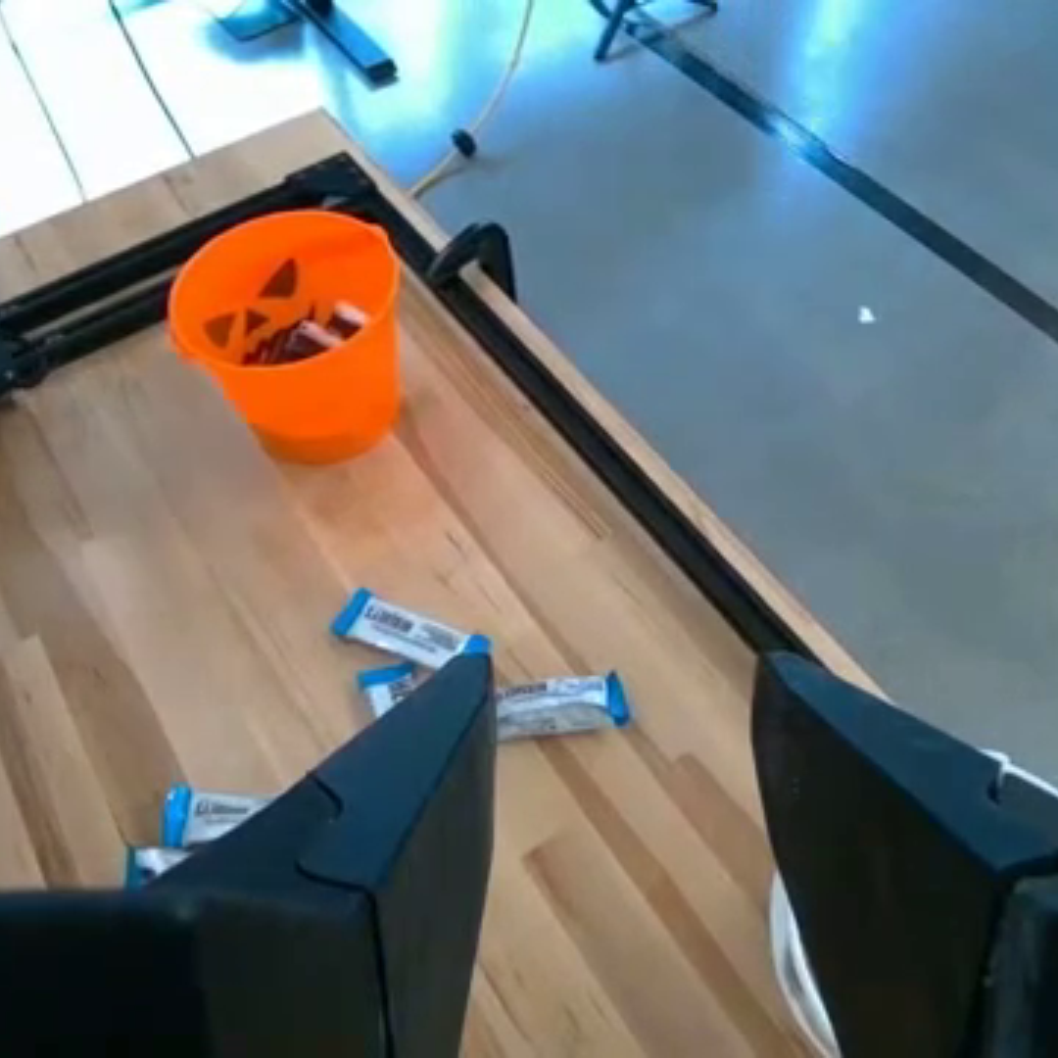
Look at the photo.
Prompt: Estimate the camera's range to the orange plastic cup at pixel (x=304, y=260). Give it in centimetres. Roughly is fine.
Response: 67 cm

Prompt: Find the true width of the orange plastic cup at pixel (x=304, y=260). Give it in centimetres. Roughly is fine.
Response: 14 cm

